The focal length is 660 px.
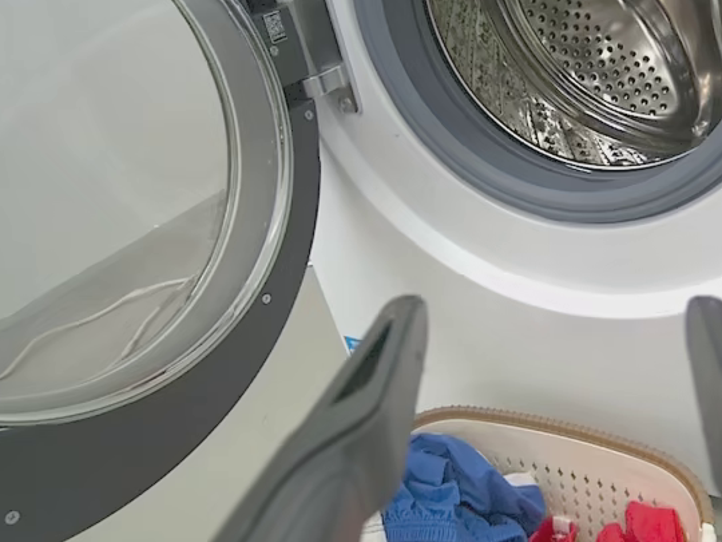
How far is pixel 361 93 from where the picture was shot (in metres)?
0.588

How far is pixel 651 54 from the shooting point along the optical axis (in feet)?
2.473

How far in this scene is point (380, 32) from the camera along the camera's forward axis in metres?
0.545

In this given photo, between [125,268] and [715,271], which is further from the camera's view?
[125,268]

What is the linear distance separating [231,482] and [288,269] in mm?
380

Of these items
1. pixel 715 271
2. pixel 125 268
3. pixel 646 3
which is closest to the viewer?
pixel 715 271

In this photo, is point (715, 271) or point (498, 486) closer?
point (715, 271)

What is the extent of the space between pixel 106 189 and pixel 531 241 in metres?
0.318

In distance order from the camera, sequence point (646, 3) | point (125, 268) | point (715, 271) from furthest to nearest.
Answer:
point (646, 3) > point (125, 268) > point (715, 271)

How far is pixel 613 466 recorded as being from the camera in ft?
1.733

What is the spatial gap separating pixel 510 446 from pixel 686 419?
0.531 feet

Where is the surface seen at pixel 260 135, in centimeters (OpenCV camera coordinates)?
(-7.5, -10.6, 55.5)

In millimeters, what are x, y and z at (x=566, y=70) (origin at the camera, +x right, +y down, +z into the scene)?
(263, -266, 835)

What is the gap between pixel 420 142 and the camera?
1.903 ft

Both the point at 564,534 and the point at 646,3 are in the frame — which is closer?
the point at 564,534

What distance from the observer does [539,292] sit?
56.9cm

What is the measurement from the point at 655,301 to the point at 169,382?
0.378 m

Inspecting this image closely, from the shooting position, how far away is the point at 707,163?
0.419 m

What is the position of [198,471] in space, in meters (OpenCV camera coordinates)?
(-0.196, 0.250, 0.899)

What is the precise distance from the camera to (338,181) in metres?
0.644

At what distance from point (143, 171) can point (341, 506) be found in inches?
19.09

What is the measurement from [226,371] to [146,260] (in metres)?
0.104

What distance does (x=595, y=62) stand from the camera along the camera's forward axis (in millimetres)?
803
